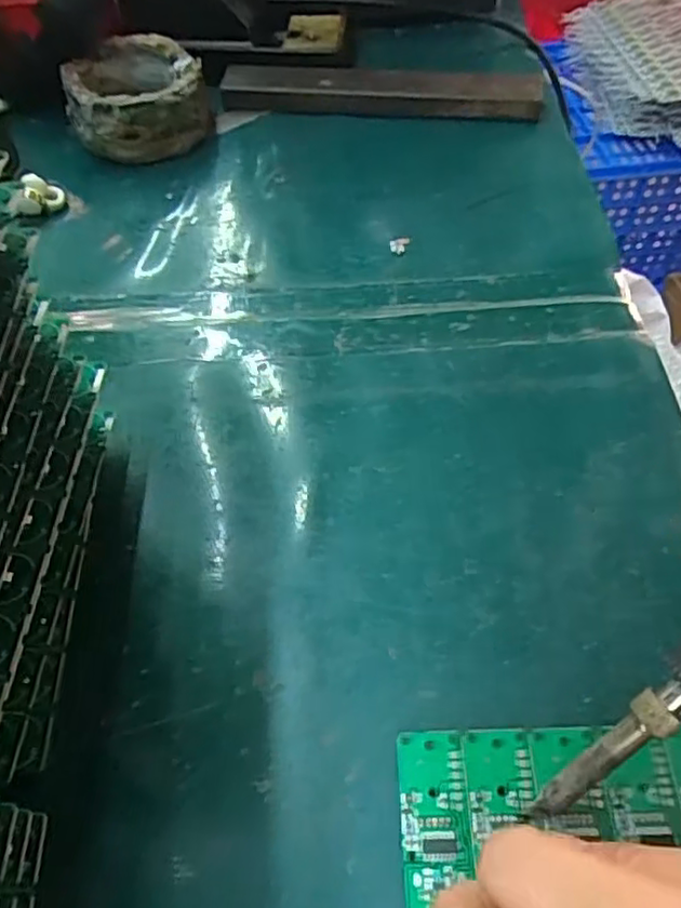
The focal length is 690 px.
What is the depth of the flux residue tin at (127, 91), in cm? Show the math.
Edges: (65, 99), (210, 99)
Actual span: about 9.3 cm
Span in pixels = 210 - 65 = 145 px
Distance from the camera = focal length * actual span / span in pixels = 690 * 9.3 / 145 = 44.3 cm
